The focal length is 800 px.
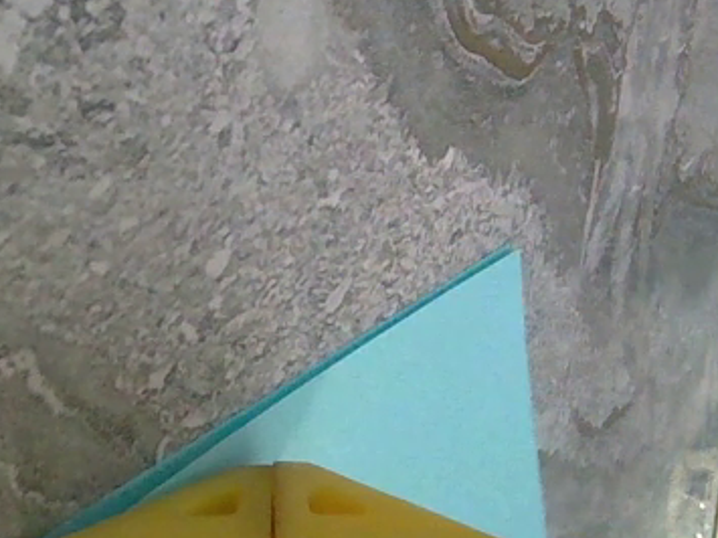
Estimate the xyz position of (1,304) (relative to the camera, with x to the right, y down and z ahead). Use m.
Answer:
(-0.030, 0.003, 0.065)

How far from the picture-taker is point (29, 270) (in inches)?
2.61

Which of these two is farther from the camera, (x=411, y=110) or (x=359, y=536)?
(x=411, y=110)

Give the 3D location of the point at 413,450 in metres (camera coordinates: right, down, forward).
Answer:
(0.008, 0.028, 0.126)

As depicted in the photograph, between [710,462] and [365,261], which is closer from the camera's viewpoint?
[365,261]

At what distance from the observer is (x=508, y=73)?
0.129m

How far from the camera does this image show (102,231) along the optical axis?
7.2 cm

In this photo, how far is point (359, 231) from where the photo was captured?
0.105m

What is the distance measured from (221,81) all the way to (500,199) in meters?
0.067

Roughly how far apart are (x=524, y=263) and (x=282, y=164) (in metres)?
0.071

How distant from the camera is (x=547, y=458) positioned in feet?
0.581

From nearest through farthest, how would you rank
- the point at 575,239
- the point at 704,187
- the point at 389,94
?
the point at 389,94
the point at 575,239
the point at 704,187

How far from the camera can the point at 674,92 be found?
19.8 cm

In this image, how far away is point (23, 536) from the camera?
0.236ft

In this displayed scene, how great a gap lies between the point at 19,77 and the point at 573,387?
0.484 ft

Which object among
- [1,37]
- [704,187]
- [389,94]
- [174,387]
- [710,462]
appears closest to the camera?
[1,37]

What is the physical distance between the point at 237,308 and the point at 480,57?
0.058 metres

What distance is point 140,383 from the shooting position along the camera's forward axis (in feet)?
0.262

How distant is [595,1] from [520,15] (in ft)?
0.099

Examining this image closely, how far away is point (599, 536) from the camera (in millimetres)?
220

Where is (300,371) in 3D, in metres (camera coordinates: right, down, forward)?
(-0.008, 0.013, 0.101)

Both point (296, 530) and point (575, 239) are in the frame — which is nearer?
point (296, 530)

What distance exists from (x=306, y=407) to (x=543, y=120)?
7.1 centimetres
